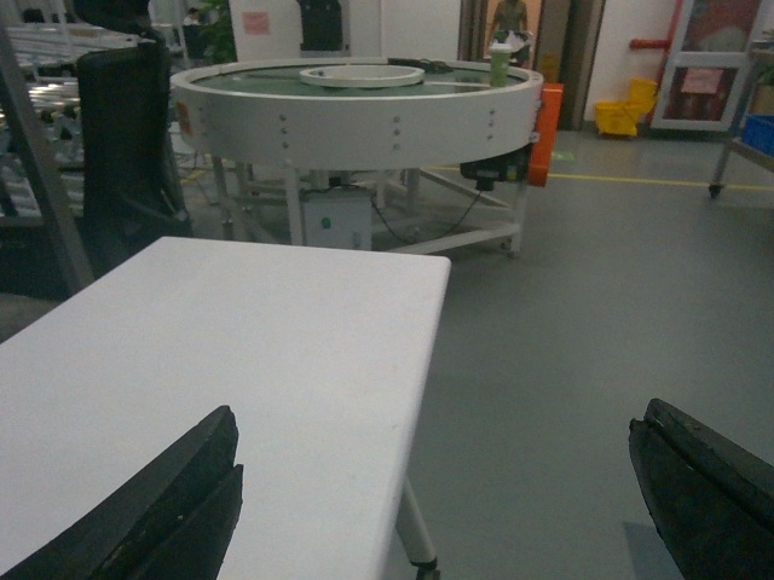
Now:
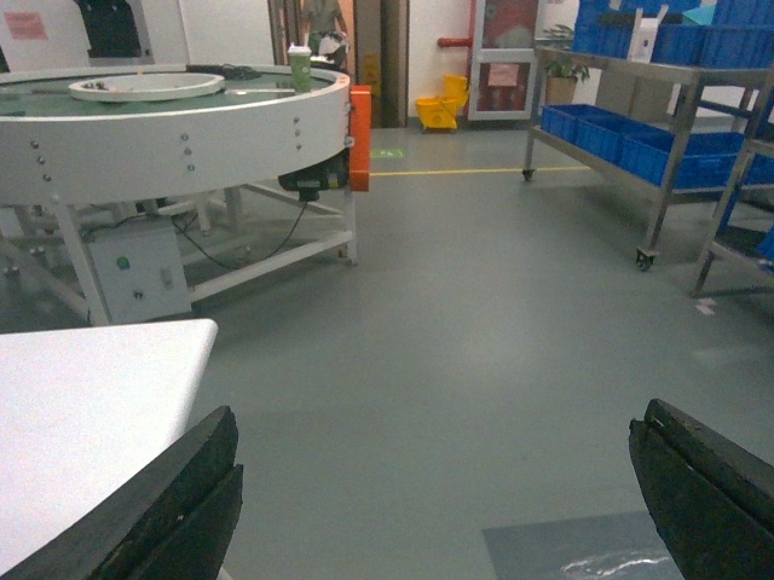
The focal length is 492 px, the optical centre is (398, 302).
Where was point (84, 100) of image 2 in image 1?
[310, 85]
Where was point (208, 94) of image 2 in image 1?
[410, 85]
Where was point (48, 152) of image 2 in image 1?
[291, 124]
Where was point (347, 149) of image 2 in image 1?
[531, 144]
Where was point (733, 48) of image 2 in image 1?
out of view
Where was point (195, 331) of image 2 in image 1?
[432, 266]
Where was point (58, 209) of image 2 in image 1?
[288, 171]
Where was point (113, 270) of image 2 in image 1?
[317, 227]
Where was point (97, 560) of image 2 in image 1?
on the gripper
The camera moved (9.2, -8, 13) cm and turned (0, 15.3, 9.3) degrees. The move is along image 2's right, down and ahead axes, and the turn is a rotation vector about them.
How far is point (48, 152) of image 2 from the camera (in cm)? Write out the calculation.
In image 1: (291, 124)
Lens distortion: small
Corrected for the turn = (291, 124) rotated by (0, -15.3, -9.3) degrees = (110, 137)
Shift in x = 110 - 48 = 62 px
Pixels from centre = 110 - 398 = -288 px
Depth = (focal length * move right - pixels from centre * move ahead) / shift = (492 * 9.2 - (-288) * 13) / 62 = (4526.4 - (-3744)) / 62 = 8270.4 / 62 = 133.4 cm
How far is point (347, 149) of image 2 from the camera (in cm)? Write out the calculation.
In image 1: (531, 144)
Lens distortion: small
Corrected for the turn = (531, 144) rotated by (0, -15.3, -9.3) degrees = (371, 140)
Shift in x = 371 - 347 = 24 px
Pixels from centre = 371 - 398 = -27 px
Depth = (focal length * move right - pixels from centre * move ahead) / shift = (492 * 9.2 - (-27) * 13) / 24 = (4526.4 - (-351)) / 24 = 4877.4 / 24 = 203.2 cm
